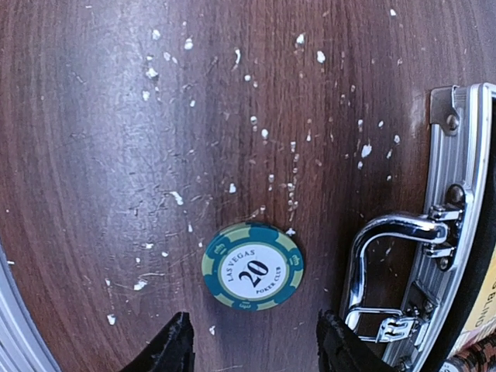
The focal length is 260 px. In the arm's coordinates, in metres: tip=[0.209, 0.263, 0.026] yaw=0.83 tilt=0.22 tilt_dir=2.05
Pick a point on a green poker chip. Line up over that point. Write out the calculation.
Green poker chip: pixel (252, 263)
Going straight down, the gripper lands at: (254, 307)
Error right in the image ≈ -0.001 m
Error up in the image ≈ 0.022 m
Image right, in the arm's axes = (cos(yaw), sin(yaw)) = (cos(0.83), sin(0.83)) = (0.675, 0.738)
Image up, in the arm's axes = (-sin(yaw), cos(yaw)) = (-0.738, 0.675)
Move = error right · image right + error up · image up = -0.001 · (0.675, 0.738) + 0.022 · (-0.738, 0.675) = (-0.017, 0.014) m
New position = tip + move = (0.209, 0.263) + (-0.017, 0.014) = (0.192, 0.277) m
Length of the move = √((-0.017)² + 0.014²) = 0.022 m
Lined up before moving (within 0.02 m)? 0.022 ≥ 0.02, so no
